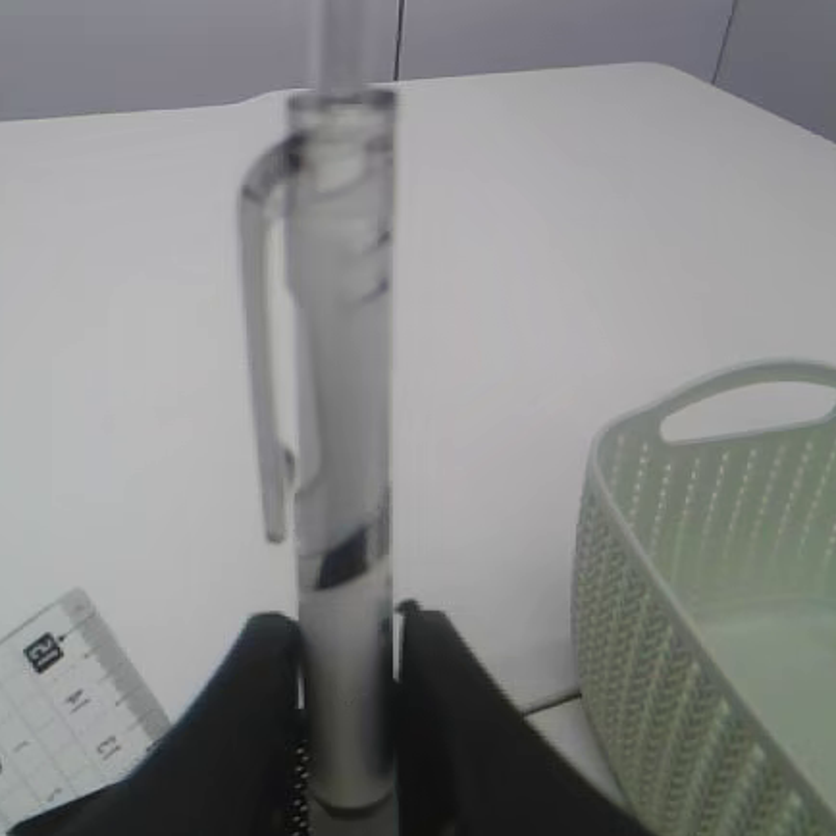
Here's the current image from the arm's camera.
Q1. Alignment to the ruler, two components please: lateral and vertical. In millimeters, please.
A1. left 47 mm and down 22 mm

Q2. Compute the lateral displacement of the sage-green basket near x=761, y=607 from the center of the fingertips. In millimeters, please.
A2. right 151 mm

Q3. By how much should the gripper move forward to bring its tips level with the sage-green basket, in millimeters?
A3. 198 mm

Q4. What advance is still needed to bring the fingertips level with the ruler, in millimeters?
A4. 21 mm

